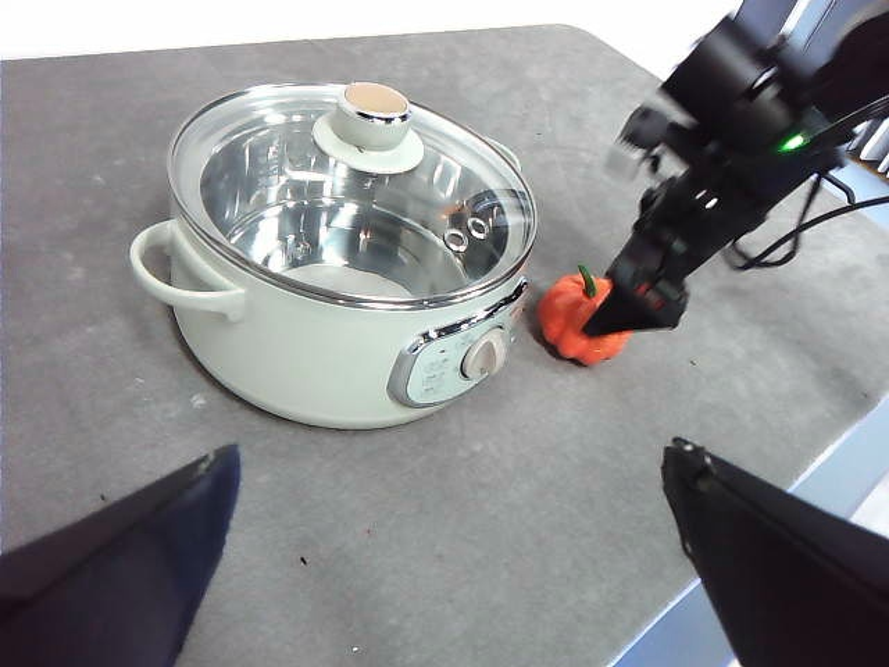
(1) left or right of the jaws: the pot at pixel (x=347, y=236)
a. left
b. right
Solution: a. left
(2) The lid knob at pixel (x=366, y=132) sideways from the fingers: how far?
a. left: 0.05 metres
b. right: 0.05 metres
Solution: a. left: 0.05 metres
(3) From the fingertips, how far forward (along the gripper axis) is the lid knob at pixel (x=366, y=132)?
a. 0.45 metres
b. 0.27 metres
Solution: b. 0.27 metres
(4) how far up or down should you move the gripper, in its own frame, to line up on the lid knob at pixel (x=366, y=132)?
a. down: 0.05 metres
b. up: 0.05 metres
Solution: b. up: 0.05 metres
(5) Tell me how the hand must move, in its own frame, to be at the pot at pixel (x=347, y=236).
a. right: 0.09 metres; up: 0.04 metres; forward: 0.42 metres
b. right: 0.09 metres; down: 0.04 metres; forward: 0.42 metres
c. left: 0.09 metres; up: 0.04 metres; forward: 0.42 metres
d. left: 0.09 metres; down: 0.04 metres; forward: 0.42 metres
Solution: d. left: 0.09 metres; down: 0.04 metres; forward: 0.42 metres
